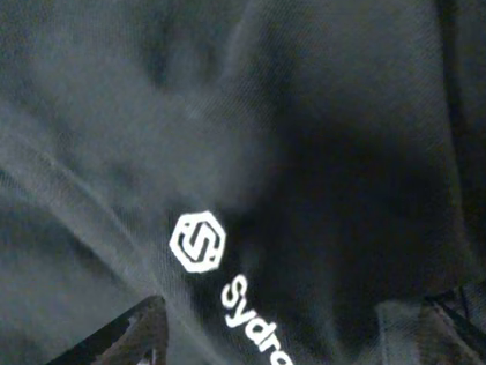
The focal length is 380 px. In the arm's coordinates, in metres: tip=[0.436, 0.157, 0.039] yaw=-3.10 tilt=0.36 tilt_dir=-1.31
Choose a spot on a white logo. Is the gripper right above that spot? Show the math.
White logo: pixel (238, 291)
Spot straight below the gripper: (299, 288)
Error right in the image ≈ -0.021 m
Error up in the image ≈ -0.002 m
Image right, in the arm's axes = (cos(yaw), sin(yaw)) = (cos(-3.10), sin(-3.10)) = (-0.999, -0.042)
Image up, in the arm's axes = (-sin(yaw), cos(yaw)) = (0.042, -0.999)
Move = error right × image right + error up × image up = -0.021 × (-0.999, -0.042) + (-0.002) × (0.042, -0.999) = (0.021, 0.003) m
New position = tip + move = (0.436, 0.157) + (0.021, 0.003) = (0.457, 0.160) m
Distance to move = √(0.021² + 0.003²) = 0.021 m
Lined up (within 0.02 m)? 0.021 ≥ 0.02, so no
